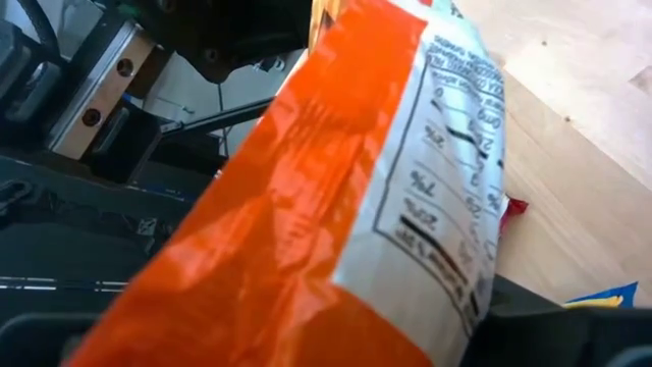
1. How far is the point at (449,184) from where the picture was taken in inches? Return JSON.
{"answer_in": 2.7}
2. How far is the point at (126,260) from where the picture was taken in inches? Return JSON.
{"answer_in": 26.6}
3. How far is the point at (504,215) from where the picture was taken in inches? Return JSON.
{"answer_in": 11.9}
